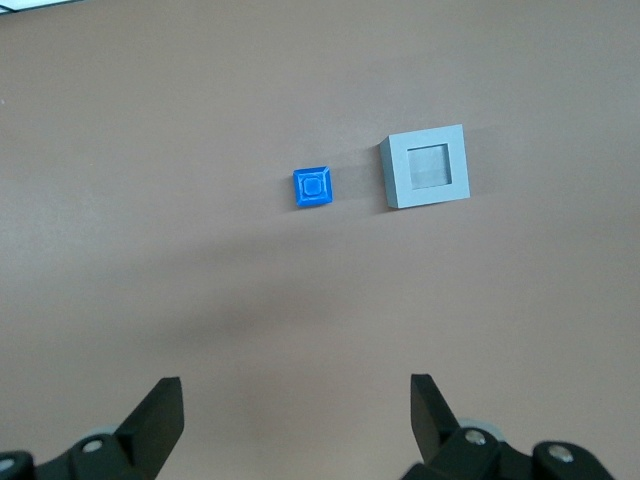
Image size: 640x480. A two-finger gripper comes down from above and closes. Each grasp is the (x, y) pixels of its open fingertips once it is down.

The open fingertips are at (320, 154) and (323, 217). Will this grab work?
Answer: Yes

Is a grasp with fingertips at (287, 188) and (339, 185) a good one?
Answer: Yes

